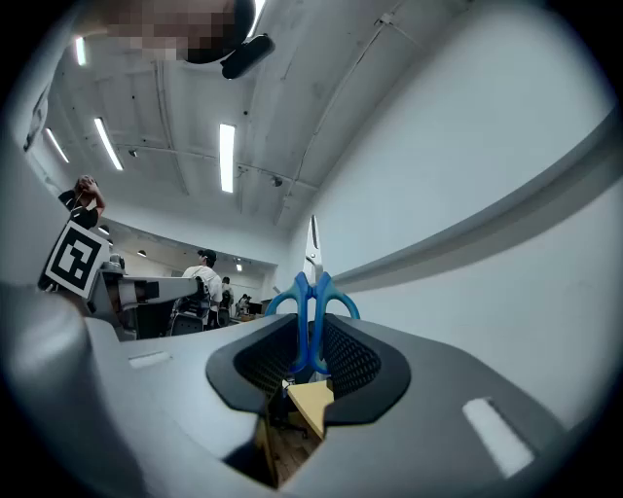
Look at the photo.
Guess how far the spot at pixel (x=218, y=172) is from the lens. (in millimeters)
About 2476 mm
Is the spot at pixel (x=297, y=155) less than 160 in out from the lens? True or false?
True
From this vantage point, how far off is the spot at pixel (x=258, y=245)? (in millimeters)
About 3268 mm
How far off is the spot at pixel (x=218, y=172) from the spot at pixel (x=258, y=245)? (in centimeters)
About 178 cm
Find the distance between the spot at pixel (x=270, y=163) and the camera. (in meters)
About 2.23 m
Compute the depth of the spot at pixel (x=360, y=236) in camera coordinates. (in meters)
About 1.09 m
